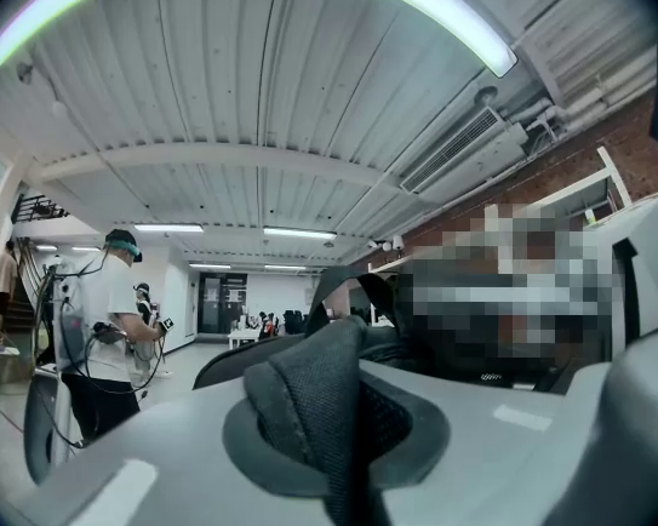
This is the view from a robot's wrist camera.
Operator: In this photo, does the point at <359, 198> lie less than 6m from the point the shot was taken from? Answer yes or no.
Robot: Yes.
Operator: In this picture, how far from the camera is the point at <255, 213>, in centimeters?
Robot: Approx. 300.2cm.
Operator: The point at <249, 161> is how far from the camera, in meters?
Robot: Approx. 1.621m.
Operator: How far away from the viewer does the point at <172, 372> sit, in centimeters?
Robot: Approx. 241.4cm.
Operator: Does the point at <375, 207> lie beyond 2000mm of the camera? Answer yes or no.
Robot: Yes.
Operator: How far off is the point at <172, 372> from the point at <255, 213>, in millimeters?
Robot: Approx. 3341mm.
